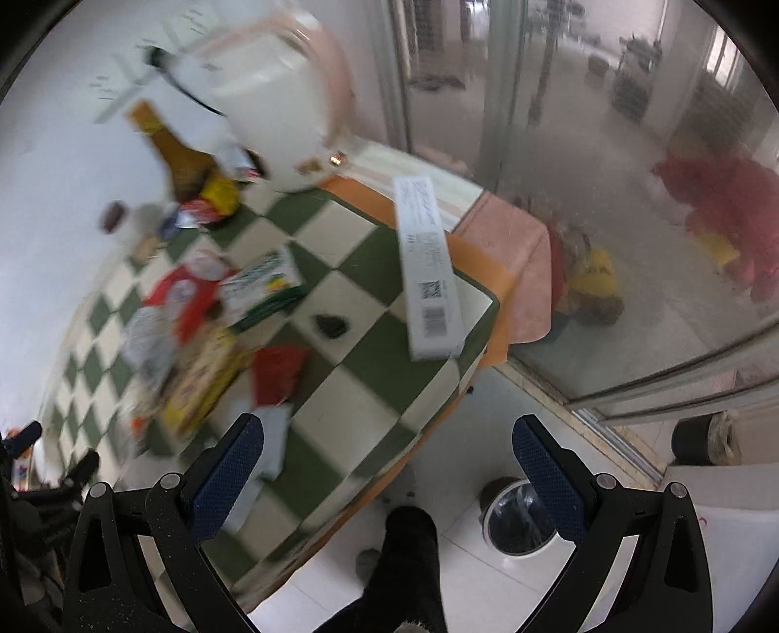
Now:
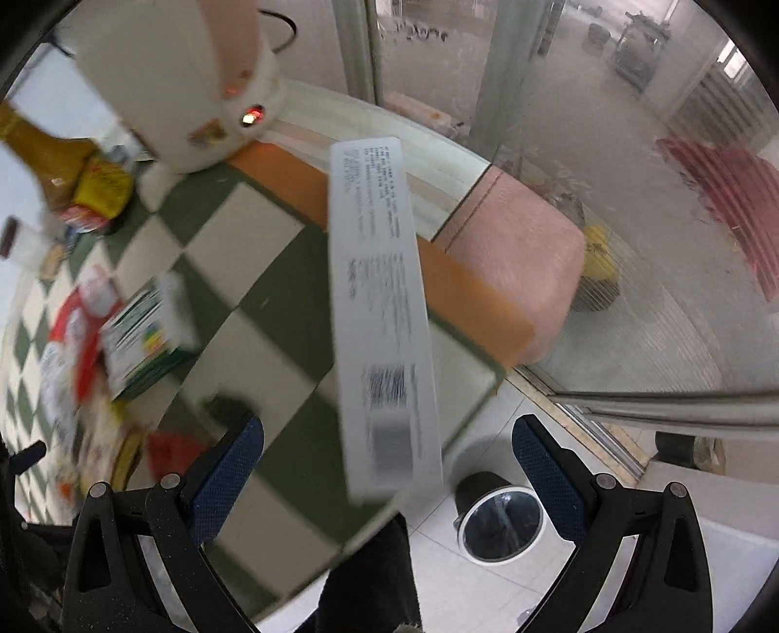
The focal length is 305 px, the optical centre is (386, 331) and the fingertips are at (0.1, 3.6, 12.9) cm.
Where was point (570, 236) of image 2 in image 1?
[536, 228]
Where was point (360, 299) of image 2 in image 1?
[415, 251]
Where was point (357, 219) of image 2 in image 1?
[411, 215]
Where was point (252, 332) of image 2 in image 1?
[345, 281]
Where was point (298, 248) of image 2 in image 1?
[374, 238]
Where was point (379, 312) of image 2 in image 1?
[426, 257]
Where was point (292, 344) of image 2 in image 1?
[372, 286]
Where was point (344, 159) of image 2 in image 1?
[401, 187]
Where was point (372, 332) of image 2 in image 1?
[422, 266]
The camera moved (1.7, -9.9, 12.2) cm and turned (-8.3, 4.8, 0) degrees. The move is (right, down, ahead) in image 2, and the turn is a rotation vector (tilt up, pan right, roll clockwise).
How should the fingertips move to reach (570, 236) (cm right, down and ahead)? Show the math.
Same point in image 1: (536, 228)
Lens distortion: noticeable, but triangulation still works here
Without the rotation = (536, 228) rotated by (8.3, -4.8, 0) degrees = (513, 181)
Shift in x = 513 - 570 = -57 px
Pixels from centre = 513 - 386 = 127 px
Depth = (focal length * move right - pixels from centre * move ahead) / shift = (305 * 1.7 - 127 * 12.2) / (-57) = (518.5 - 1549.4) / (-57) = -1030.9 / (-57) = 18.1 cm
Right of the camera ~ 13.2 cm
Down from the camera ~ -6.8 cm
Offset = (right, down, depth) - fingertips = (13.2, -6.8, 18.1) - (0.1, 3.6, 12.9) = (13.1, -10.4, 5.2) cm
Between the fingers? no
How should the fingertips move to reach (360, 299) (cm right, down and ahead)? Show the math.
Same point in image 1: (415, 251)
Lens distortion: small
Without the rotation = (415, 251) rotated by (8.3, -4.8, 0) degrees = (390, 202)
Shift in y = 202 - 299 = -97 px
Pixels from centre = 202 - 331 = -129 px
Depth = (focal length * move down - pixels from centre * move ahead) / shift = (305 * (-9.9) - (-129) * 12.2) / (-97) = (-3019.5 - (-1573.8)) / (-97) = -1445.7 / (-97) = 14.9 cm
Right of the camera = (x - centre x) * depth / focal length = (360 - 386) * 14.9 / 305 = -1.3 cm
Down from the camera = (y - centre y) * depth / focal length = (299 - 331) * 14.9 / 305 = -1.6 cm
Offset = (right, down, depth) - fingertips = (-1.3, -1.6, 14.9) - (0.1, 3.6, 12.9) = (-1.4, -5.2, 2.0) cm
Between the fingers? no
